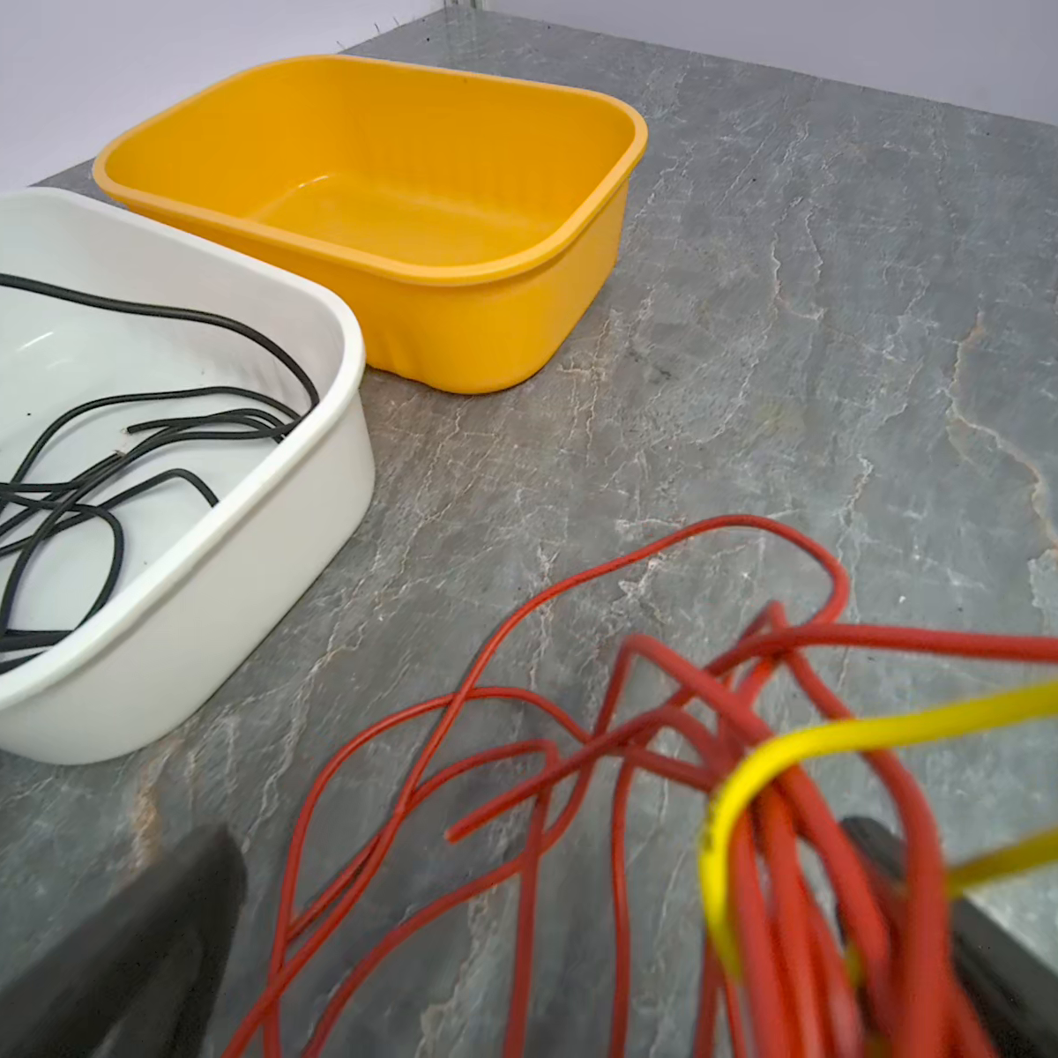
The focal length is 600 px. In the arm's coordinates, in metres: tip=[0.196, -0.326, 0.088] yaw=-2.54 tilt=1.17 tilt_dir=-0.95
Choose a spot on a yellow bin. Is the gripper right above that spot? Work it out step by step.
Yellow bin: pixel (432, 189)
Where the gripper would land: (534, 938)
Gap right in the image ≈ -0.052 m
Gap up in the image ≈ 0.356 m
Image right, in the arm's axes = (cos(yaw), sin(yaw)) = (cos(-2.54), sin(-2.54)) = (-0.824, -0.566)
Image up, in the arm's axes = (-sin(yaw), cos(yaw)) = (0.566, -0.824)
Move = gap right · image right + gap up · image up = -0.052 · (-0.824, -0.566) + 0.356 · (0.566, -0.824) = (0.244, -0.264) m
Goal = tip + move = (0.196, -0.326) + (0.244, -0.264) = (0.440, -0.590) m
Length of the move = √(0.244² + (-0.264)²) = 0.359 m
Lined up (within 0.02 m)? 0.359 ≥ 0.02, so no
